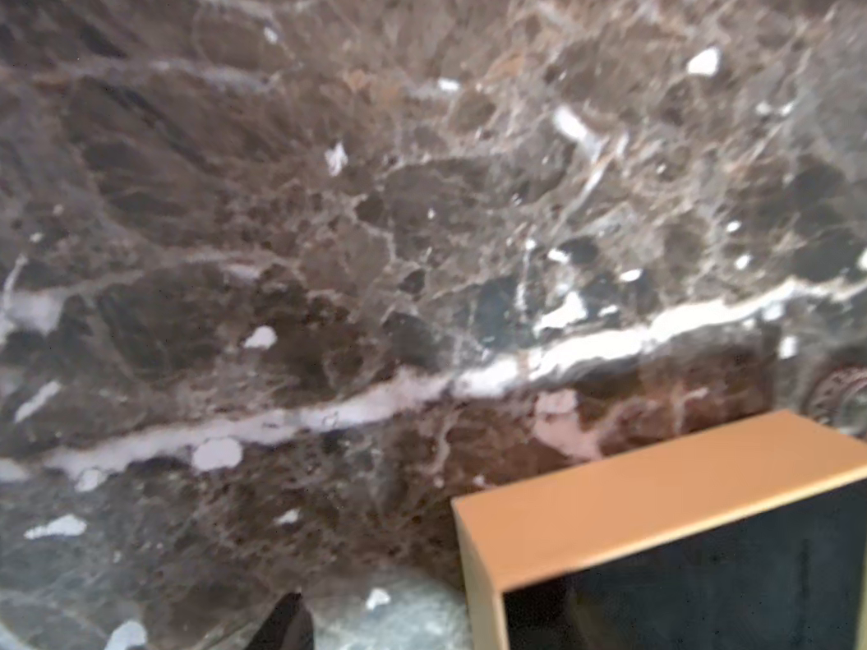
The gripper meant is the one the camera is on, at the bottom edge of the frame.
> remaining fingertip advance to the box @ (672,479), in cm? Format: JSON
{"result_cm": 1.4}
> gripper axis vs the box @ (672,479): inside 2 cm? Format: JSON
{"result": false}
